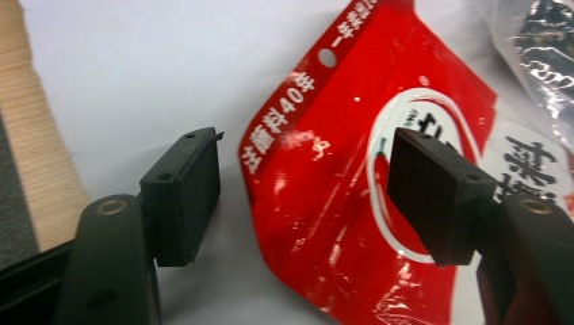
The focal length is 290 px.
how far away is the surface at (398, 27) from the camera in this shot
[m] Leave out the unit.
0.145
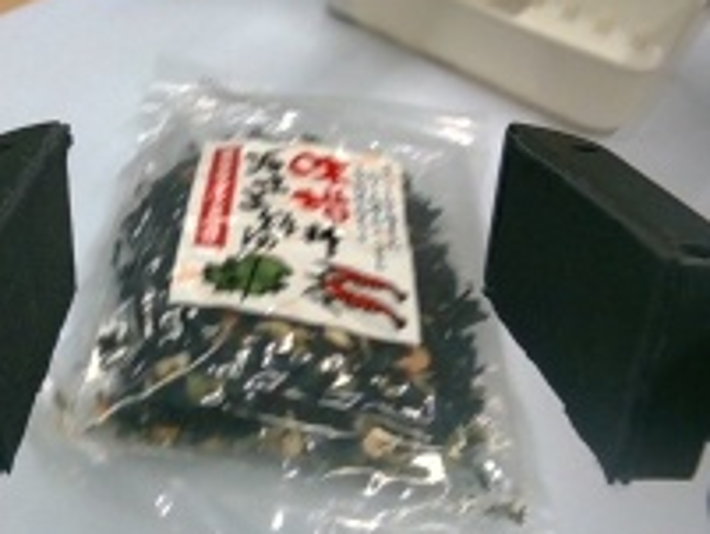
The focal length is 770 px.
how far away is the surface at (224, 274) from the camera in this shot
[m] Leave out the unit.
0.305
